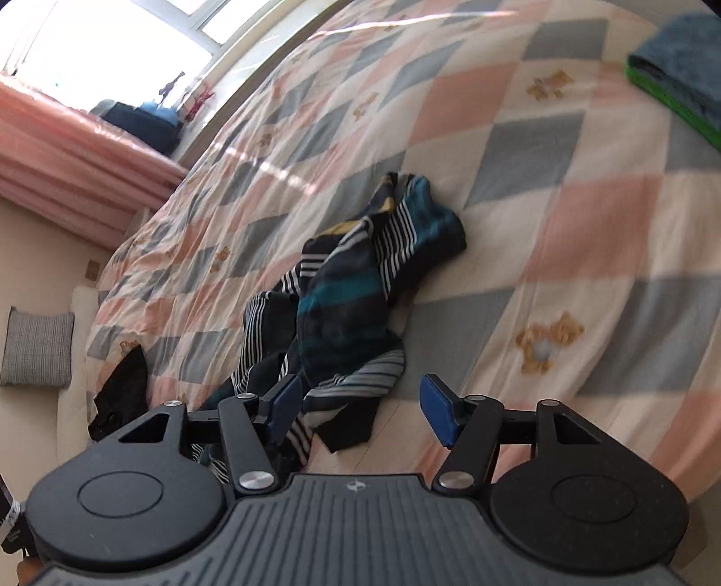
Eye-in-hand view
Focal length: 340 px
[request] Distance of the black garment at pixel (x=121, y=387) from the lens? Round it.
[reply] 83 cm.
[request] Is point (x=164, y=257) or is point (x=94, y=248) the farther one from the camera?
[reply] It's point (x=94, y=248).
[request] Which is nearer in depth, point (x=203, y=104) or point (x=78, y=341)?
[reply] Point (x=78, y=341).
[request] distance camera point (x=186, y=200)
Round it.
[reply] Close to 107 cm.
